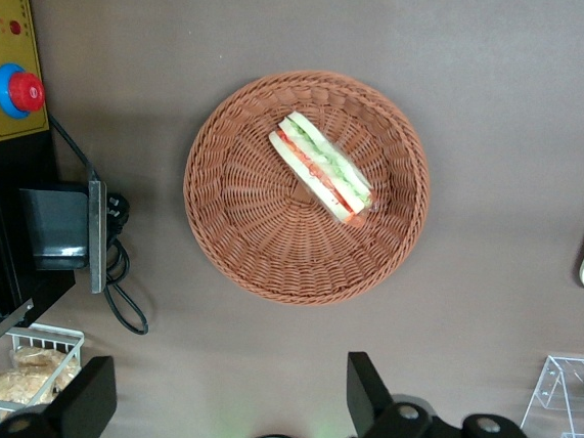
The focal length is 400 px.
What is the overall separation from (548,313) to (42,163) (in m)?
0.732

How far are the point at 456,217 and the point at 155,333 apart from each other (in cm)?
48.5

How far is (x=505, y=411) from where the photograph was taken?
0.651m

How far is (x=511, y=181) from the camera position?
0.514 m

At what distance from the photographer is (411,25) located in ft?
1.487

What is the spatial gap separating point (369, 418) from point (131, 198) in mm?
502

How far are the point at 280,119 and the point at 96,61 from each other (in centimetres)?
23.7

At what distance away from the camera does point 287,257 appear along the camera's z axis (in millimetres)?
552

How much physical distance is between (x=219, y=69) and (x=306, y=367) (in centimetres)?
46.4

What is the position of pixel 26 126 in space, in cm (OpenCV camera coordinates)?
(-31.5, -11.0, 46.2)

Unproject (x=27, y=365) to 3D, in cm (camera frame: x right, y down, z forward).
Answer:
(-41.5, 23.0, 60.5)

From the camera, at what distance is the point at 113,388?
0.463 feet

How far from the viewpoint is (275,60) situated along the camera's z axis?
47.3cm

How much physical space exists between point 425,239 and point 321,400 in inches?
12.89

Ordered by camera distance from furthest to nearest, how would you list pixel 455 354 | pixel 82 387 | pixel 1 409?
pixel 455 354 → pixel 1 409 → pixel 82 387

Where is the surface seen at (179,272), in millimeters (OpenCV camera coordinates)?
(-167, 80, 584)

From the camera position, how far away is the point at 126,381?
26.26 inches

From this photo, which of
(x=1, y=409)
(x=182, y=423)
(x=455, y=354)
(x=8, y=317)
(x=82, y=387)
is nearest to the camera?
(x=82, y=387)

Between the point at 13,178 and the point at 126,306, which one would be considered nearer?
the point at 13,178

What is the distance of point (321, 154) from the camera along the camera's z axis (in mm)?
429

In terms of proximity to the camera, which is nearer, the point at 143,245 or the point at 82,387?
the point at 82,387

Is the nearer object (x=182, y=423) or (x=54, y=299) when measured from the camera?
(x=54, y=299)

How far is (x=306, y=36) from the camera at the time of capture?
0.462 meters
